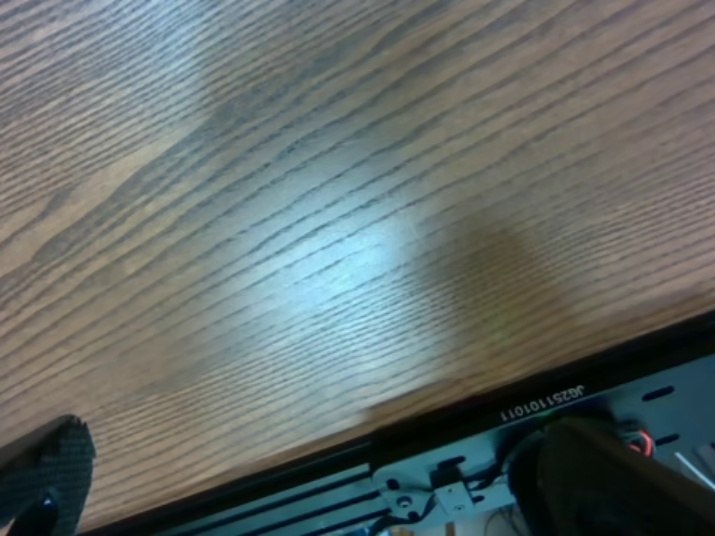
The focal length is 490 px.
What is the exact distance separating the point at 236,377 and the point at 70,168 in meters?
0.13

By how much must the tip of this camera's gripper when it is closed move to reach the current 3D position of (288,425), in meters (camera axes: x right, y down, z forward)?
(-0.033, 0.059, 0.189)

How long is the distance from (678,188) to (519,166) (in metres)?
0.08

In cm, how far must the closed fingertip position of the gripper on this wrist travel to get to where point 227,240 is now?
14.1

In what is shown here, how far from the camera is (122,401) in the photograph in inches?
10.26

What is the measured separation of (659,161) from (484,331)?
0.11m

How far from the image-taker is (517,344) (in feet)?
0.88

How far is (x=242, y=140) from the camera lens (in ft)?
0.64

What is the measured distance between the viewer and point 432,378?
27.6 centimetres

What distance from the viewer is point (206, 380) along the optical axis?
0.851 ft

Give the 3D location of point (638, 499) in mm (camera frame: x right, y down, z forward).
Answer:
(40, 33, 72)

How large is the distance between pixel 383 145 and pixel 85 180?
0.417ft

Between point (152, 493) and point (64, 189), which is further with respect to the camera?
point (152, 493)

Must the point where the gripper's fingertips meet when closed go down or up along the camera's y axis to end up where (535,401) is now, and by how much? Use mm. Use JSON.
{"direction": "down", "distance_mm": 34}

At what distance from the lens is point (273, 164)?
0.663 feet

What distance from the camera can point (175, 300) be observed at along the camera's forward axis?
230 millimetres

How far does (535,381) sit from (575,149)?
0.401ft

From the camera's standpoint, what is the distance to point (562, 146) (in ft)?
0.70

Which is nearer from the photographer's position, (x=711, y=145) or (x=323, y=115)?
(x=323, y=115)

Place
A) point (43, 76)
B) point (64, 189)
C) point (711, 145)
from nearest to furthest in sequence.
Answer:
point (43, 76)
point (64, 189)
point (711, 145)

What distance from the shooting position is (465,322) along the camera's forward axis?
0.26 metres

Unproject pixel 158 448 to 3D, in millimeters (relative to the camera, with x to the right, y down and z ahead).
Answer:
(-121, 110, 283)

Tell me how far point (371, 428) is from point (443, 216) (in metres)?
0.13

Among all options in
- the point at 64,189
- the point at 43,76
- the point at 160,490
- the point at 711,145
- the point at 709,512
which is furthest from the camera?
the point at 160,490

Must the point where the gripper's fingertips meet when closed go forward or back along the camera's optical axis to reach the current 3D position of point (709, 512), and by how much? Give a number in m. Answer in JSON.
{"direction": "back", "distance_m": 0.032}

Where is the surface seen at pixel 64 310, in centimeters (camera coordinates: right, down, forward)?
(-14.4, 2.1, 22.6)

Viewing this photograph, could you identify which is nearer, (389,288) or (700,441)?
(389,288)
